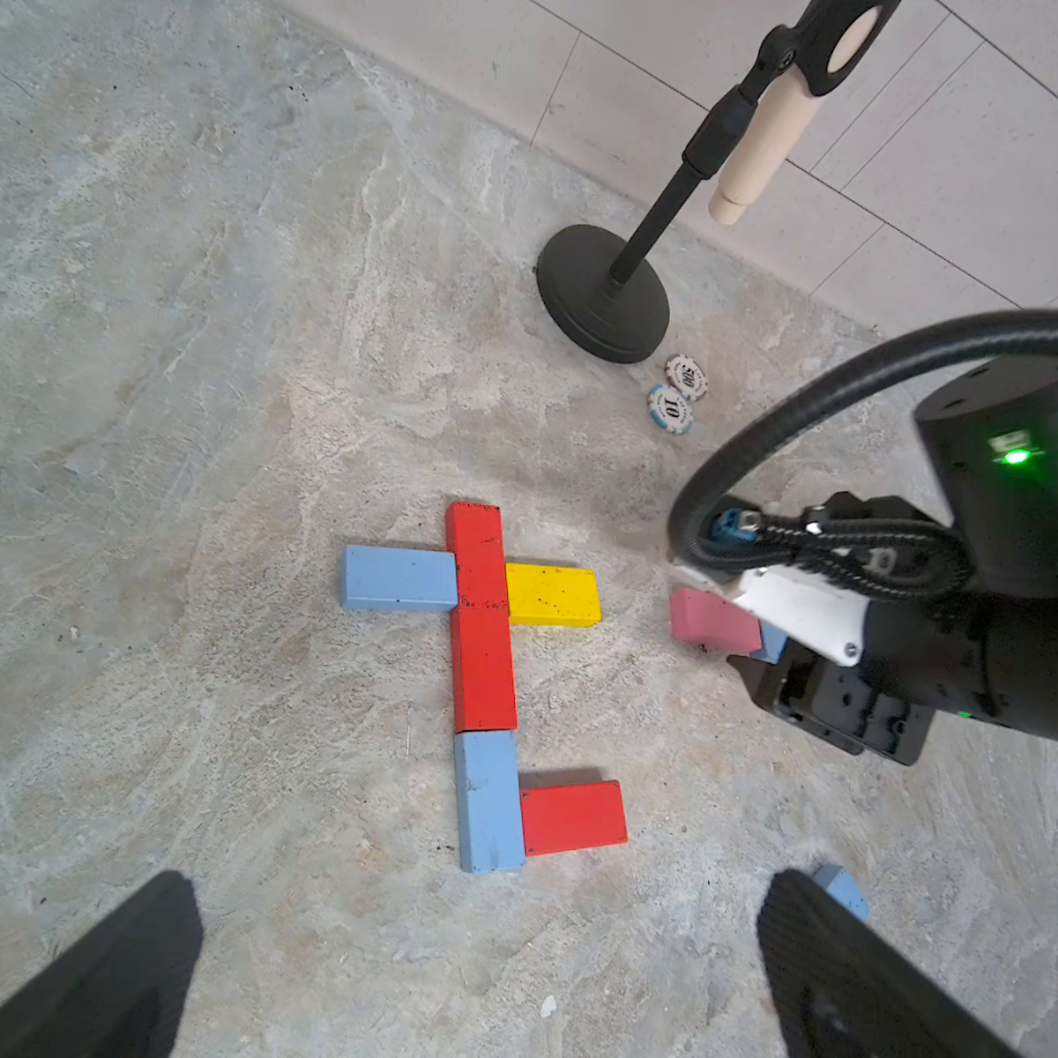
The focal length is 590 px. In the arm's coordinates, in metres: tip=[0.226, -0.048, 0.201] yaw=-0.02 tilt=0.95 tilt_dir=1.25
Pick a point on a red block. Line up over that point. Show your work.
Red block: pixel (574, 818)
Going straight down, the gripper lands at: (312, 854)
Error right in the image ≈ 0.126 m
Error up in the image ≈ 0.014 m
Image right, in the arm's axes = (cos(yaw), sin(yaw)) = (cos(-0.02), sin(-0.02)) = (1.000, -0.020)
Image up, in the arm's axes = (-sin(yaw), cos(yaw)) = (0.020, 1.000)
Move = error right · image right + error up · image up = 0.126 · (1.000, -0.020) + 0.014 · (0.020, 1.000) = (0.126, 0.011) m
Goal = tip + move = (0.226, -0.048) + (0.126, 0.011) = (0.352, -0.037) m
Length of the move = √(0.126² + 0.011²) = 0.126 m
Lined up already (within 0.02 m)? 0.126 ≥ 0.02, so no
